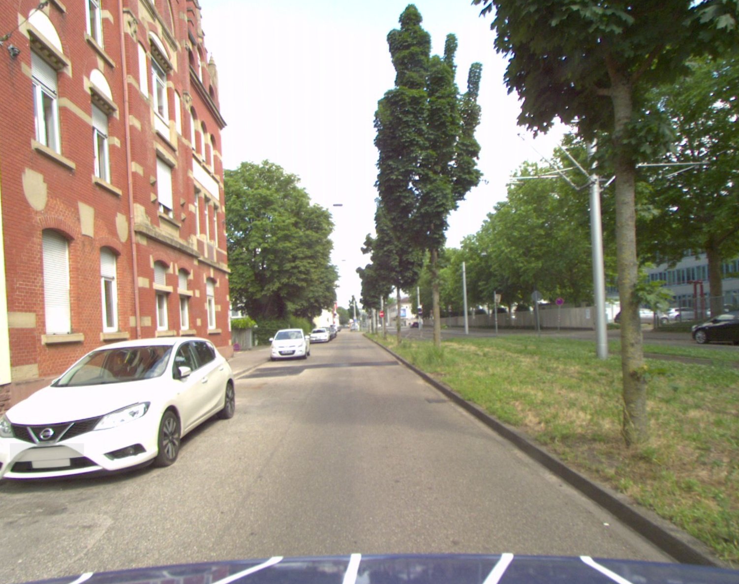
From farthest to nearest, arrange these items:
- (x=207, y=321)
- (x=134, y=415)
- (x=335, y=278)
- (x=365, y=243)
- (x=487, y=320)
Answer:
(x=335, y=278) → (x=487, y=320) → (x=365, y=243) → (x=207, y=321) → (x=134, y=415)

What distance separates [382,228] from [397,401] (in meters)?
16.0

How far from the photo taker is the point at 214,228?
22331 millimetres

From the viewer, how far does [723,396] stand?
25.3 feet

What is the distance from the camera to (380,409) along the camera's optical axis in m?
8.72

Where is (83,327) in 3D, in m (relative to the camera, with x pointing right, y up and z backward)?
(-7.02, -0.88, -10.70)

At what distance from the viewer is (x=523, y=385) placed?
9.97 m

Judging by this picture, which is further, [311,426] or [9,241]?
[9,241]

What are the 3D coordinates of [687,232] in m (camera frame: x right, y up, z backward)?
(17.53, 3.21, -25.72)

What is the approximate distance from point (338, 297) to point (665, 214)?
53.1 meters

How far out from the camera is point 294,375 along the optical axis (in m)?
15.0

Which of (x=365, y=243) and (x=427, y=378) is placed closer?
(x=427, y=378)

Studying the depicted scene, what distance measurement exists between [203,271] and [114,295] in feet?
24.5

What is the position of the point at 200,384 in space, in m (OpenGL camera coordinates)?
(-2.52, -1.37, -6.47)

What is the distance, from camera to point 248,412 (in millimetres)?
8855

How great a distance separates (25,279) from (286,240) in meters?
30.8

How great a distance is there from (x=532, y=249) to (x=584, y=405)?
34562 millimetres

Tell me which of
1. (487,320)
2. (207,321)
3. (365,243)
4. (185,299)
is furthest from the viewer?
(487,320)

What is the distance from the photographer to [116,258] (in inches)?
501

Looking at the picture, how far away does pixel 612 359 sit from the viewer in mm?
13392

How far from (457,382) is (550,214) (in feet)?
110

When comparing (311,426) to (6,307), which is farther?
(6,307)

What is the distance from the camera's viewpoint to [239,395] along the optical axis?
11.3 metres
